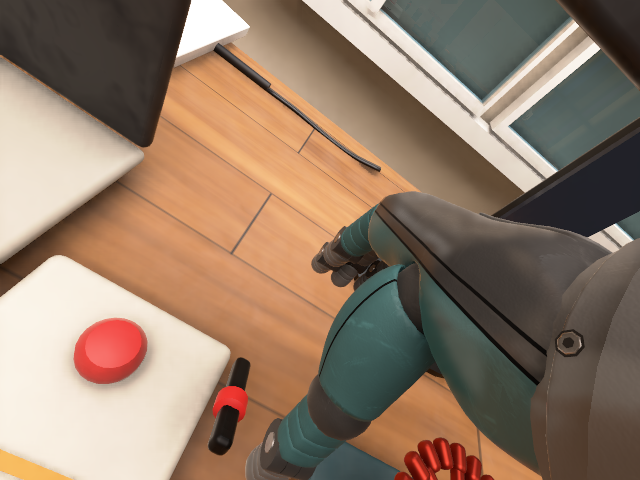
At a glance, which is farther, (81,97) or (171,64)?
(81,97)

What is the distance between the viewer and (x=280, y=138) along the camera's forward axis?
0.518m

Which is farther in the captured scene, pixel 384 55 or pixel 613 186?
pixel 384 55

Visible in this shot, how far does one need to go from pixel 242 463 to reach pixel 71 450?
0.117 metres

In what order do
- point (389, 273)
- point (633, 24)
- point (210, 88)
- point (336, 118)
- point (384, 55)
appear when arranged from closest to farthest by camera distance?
point (389, 273) → point (633, 24) → point (210, 88) → point (384, 55) → point (336, 118)

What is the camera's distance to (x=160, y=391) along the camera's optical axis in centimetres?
22.1

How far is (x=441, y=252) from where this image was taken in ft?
0.261

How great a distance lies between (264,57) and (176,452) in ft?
3.976

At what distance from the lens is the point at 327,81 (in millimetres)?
1136

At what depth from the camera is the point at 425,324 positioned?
78 mm

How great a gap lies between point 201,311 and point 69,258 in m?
0.108

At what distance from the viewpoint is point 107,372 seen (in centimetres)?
19.7

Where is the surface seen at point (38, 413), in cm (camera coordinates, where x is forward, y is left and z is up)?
(18.3, 15.8, -9.8)

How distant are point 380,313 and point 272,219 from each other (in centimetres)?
33.5

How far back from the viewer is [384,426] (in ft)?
1.102

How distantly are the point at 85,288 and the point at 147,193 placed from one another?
0.433 feet

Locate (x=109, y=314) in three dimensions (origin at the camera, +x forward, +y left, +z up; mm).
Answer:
(229, 148, -52)

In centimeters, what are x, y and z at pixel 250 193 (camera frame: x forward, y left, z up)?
(41.4, 8.8, 5.9)

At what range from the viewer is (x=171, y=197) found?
0.346m

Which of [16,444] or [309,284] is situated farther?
[309,284]

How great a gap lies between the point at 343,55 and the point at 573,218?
0.945 metres

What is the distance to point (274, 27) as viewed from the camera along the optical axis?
42.07 inches

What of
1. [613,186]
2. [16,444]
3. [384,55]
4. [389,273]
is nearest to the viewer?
[389,273]
